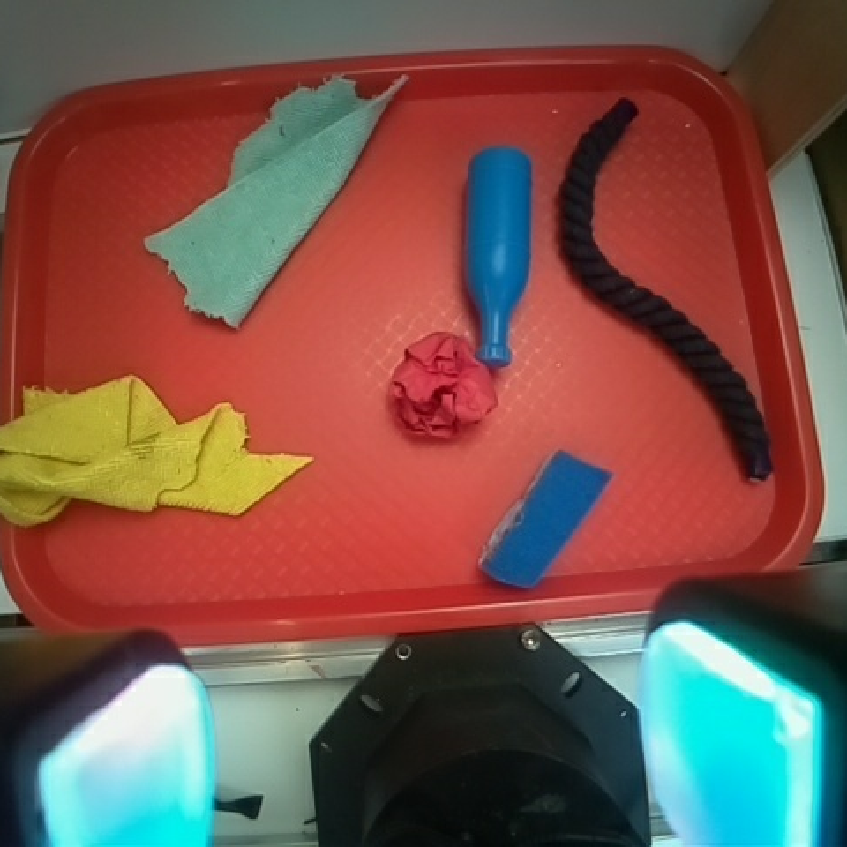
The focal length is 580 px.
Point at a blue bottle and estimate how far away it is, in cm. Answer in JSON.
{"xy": [498, 239], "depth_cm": 27.2}
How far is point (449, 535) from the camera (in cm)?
28.3
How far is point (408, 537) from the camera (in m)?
0.28
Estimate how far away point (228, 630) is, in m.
0.27
